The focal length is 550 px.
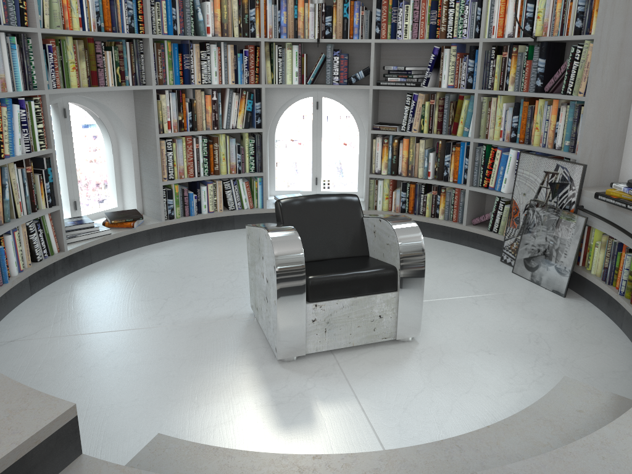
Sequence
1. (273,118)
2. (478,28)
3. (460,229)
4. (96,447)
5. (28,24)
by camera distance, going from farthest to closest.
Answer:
1. (273,118)
2. (460,229)
3. (478,28)
4. (28,24)
5. (96,447)

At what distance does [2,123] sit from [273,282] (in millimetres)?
1940

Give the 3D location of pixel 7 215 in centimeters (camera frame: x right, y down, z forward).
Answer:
(-188, -3, 334)

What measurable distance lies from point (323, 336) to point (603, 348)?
1.54 meters

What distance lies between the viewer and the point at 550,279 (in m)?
3.72

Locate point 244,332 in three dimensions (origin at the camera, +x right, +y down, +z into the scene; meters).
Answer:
(-0.41, 0.63, 3.10)

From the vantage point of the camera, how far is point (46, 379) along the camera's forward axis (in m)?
2.63

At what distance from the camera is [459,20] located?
4.26m

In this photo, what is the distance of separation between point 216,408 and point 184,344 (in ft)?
2.04

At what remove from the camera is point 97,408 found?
2.41 metres

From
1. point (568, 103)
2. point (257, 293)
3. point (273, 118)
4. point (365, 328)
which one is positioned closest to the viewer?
point (365, 328)

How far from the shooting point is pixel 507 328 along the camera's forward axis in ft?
10.5

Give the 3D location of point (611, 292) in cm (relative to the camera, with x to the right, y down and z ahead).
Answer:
(179, 43, 332)

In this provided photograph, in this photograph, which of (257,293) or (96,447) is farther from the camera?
(257,293)

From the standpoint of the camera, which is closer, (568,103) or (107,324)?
(107,324)

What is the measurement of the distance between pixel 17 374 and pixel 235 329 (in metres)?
1.11

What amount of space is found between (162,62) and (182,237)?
4.78ft

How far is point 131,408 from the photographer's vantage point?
2416 millimetres

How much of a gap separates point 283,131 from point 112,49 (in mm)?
25825

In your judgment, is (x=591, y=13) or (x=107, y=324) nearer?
(x=107, y=324)

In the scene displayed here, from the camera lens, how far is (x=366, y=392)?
2.55 m

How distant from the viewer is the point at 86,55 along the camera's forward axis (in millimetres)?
3901

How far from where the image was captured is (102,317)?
3263 mm
